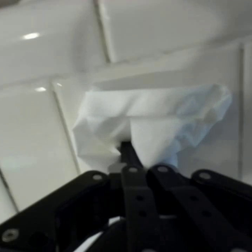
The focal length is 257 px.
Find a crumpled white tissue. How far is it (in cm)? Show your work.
Location: (160, 119)
Endpoints: (73, 132), (213, 125)
Size in pixels = √((213 − 73)² + (132 − 125)²) = 140 px
Actual size ≈ 8.6 cm
Distance from the camera = focal length × actual size / size in pixels = 257 × 8.6 / 140 = 15.8 cm
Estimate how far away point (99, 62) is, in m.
0.147
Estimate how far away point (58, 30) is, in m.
0.140
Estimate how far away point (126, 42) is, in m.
0.142
